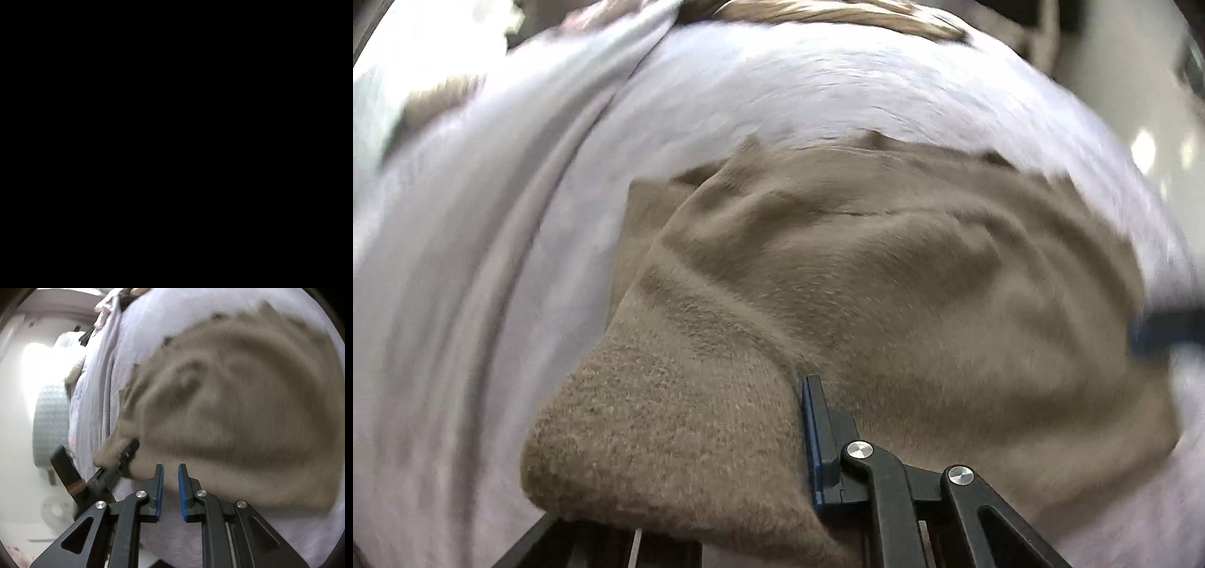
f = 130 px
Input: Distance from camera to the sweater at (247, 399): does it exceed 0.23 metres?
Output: No
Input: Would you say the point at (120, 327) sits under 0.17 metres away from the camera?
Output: No
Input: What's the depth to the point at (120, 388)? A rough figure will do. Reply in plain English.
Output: Roughly 0.35 metres.
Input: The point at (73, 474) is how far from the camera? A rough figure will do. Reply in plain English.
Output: Its depth is about 0.14 metres.
